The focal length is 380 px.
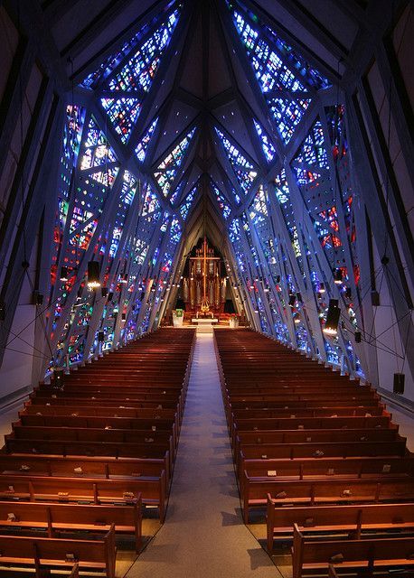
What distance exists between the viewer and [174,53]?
14289mm

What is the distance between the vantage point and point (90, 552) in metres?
3.52

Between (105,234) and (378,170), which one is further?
(105,234)

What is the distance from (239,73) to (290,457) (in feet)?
49.7

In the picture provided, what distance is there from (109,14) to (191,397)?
1019 centimetres

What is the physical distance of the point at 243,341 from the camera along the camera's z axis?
67.8 feet

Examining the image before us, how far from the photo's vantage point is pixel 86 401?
8898mm

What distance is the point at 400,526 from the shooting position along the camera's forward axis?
4.27 metres

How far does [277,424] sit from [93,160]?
33.5 ft

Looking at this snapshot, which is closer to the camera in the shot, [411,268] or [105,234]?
[411,268]

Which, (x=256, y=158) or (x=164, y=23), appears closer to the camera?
(x=164, y=23)

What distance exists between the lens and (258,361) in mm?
14398

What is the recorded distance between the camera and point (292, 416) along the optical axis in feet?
25.4

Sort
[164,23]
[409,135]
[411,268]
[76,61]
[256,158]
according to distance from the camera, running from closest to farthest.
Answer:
[409,135] < [411,268] < [76,61] < [164,23] < [256,158]

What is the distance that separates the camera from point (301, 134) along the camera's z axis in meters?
12.7

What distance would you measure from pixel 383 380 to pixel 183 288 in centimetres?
3247

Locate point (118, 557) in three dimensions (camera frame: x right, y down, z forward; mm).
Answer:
(-993, 3029, 4234)

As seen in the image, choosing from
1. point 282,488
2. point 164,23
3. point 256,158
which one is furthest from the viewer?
point 256,158

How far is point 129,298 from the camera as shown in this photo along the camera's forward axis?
21031 mm

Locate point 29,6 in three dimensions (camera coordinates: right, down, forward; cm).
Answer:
(-299, -475, 633)

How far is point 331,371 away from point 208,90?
604 inches

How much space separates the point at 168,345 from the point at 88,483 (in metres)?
14.7

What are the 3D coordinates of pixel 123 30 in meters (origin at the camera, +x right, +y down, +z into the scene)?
(-2.22, -6.88, 9.98)
